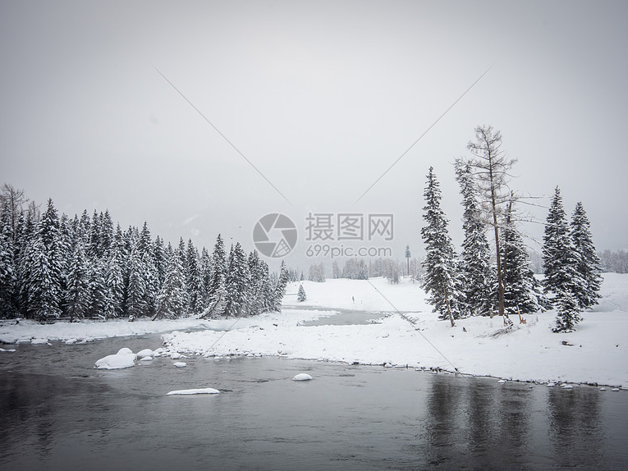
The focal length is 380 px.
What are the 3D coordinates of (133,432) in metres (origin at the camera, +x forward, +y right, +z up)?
(12.75, -6.04, -6.62)

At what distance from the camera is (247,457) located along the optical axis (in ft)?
35.3

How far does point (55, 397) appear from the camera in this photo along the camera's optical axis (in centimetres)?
1702

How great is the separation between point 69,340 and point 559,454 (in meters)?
40.9

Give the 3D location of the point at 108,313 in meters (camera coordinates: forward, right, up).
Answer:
(53.05, -28.50, -10.82)

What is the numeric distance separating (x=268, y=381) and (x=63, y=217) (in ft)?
188

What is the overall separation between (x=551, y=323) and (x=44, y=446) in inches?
1028

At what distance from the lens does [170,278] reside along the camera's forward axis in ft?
195

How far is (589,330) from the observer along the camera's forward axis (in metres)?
21.8

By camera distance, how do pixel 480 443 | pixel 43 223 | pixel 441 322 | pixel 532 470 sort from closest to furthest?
pixel 532 470, pixel 480 443, pixel 441 322, pixel 43 223

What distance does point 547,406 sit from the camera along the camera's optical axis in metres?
14.7

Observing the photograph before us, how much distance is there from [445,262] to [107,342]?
32.3 metres

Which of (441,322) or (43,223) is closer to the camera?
(441,322)

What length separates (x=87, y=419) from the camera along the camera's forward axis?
14070 mm

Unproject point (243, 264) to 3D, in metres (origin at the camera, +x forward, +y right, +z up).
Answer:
(66.87, -12.44, -5.19)

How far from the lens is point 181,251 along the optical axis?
62.6 meters

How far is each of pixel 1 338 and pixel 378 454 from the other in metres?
39.2

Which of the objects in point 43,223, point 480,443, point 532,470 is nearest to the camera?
point 532,470

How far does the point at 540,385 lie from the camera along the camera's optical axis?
59.8 ft

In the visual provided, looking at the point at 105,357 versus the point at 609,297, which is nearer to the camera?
the point at 105,357

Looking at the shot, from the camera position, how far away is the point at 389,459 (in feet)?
34.1

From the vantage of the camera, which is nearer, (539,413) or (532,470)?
(532,470)

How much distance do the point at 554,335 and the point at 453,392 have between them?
31.0 ft
